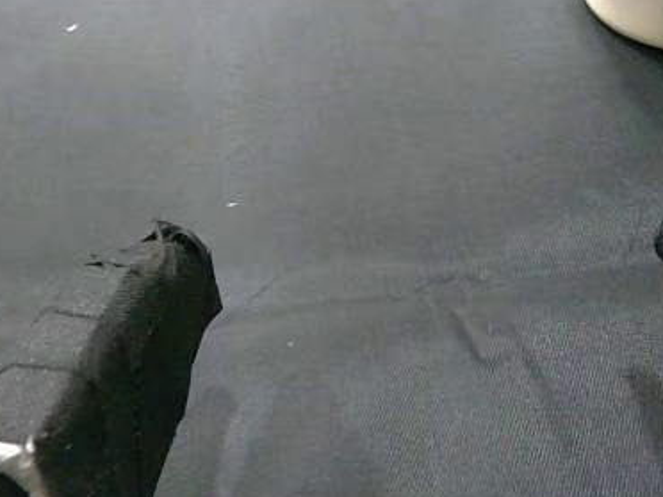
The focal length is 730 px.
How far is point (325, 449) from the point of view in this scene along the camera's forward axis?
124 mm

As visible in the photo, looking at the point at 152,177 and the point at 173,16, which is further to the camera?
the point at 173,16

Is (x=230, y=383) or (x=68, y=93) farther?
(x=68, y=93)

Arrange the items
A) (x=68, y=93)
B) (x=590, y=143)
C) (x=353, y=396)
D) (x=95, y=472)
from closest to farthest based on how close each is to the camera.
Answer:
(x=95, y=472)
(x=353, y=396)
(x=590, y=143)
(x=68, y=93)

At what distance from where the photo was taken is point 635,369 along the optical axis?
0.12m

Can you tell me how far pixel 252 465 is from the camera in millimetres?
125

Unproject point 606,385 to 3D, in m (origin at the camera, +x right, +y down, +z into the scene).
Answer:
(0.047, 0.024, 0.123)

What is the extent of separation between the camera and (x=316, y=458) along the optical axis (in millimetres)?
124

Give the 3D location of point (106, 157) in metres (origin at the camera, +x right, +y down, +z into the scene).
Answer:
(-0.054, -0.022, 0.176)

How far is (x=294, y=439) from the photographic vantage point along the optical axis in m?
0.13

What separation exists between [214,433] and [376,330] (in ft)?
0.11

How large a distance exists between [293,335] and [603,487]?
0.195ft

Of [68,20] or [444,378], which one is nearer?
[444,378]

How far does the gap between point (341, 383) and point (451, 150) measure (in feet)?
0.20

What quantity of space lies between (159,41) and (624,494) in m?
0.16

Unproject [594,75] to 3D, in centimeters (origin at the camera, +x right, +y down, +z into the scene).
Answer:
(6.6, -4.3, 17.3)

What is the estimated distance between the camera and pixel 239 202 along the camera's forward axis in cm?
16.2

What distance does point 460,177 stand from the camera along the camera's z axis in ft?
0.52

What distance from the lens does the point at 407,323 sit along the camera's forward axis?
0.14 metres

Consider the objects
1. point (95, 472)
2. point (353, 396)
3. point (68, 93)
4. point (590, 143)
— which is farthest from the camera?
point (68, 93)

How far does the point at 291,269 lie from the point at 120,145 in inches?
2.37

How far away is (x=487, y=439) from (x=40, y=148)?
12.7 cm

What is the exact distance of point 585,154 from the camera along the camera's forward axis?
15.8cm
